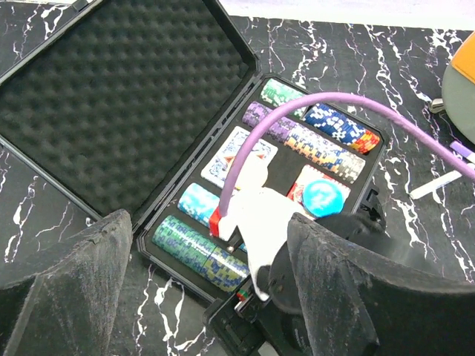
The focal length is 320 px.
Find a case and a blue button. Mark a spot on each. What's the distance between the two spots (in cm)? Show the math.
Case: at (117, 107), depth ≈ 39.1 cm
Blue button: at (322, 196), depth ≈ 38.7 cm
Offset across the image ≈ 27.1 cm
Depth offset = 39.1 - 38.7 = 0.4 cm
Distance = √(offset across the image² + depth offset²) = √(27.1² + 0.4²) = 27.1 cm
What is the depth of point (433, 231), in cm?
45.6
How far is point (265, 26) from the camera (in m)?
0.61
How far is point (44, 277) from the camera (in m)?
0.07
